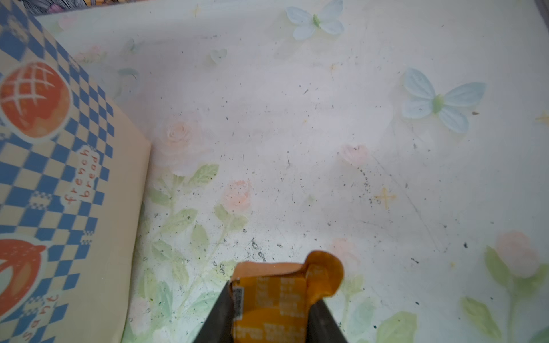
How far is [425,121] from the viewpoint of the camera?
0.27 metres

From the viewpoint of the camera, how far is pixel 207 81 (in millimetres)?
345

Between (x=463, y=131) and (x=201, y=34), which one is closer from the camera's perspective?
(x=463, y=131)

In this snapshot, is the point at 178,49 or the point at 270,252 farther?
the point at 178,49

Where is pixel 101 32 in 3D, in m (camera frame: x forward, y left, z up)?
(0.427, 0.371, 0.312)

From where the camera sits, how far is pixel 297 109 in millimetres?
303

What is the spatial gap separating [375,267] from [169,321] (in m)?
0.26

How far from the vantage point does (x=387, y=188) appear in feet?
0.83

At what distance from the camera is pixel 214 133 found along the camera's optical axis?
1.024 ft

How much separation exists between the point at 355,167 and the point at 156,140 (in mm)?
317

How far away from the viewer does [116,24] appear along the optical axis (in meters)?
0.43

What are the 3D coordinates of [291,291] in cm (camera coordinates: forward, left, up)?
(7.5, -0.9, -4.0)

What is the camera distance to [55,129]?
0.15 m

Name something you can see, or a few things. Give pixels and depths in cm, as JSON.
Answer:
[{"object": "small orange sachet", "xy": [286, 272], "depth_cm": 7.9}]

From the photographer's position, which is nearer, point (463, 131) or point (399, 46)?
point (463, 131)

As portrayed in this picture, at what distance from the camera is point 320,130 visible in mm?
287

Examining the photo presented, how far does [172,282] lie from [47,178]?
0.17 m

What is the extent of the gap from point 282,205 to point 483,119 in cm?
29.2
